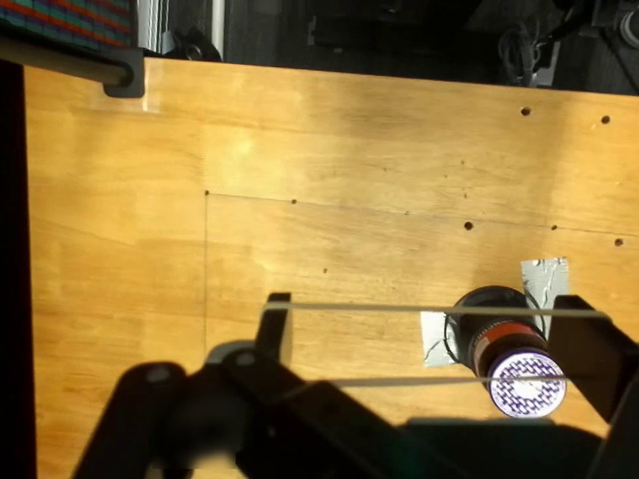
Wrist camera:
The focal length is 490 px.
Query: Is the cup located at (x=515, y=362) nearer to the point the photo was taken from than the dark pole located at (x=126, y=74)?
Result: Yep.
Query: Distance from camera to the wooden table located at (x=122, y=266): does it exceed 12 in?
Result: Yep.
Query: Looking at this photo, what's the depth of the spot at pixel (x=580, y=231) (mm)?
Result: The spot at pixel (x=580, y=231) sits about 524 mm away.
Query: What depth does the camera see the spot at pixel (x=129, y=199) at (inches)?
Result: Maybe 23.0 in.
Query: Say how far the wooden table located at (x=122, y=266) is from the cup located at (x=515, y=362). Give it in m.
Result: About 0.453 m.
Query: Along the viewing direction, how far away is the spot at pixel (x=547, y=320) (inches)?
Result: Maybe 20.1 in.
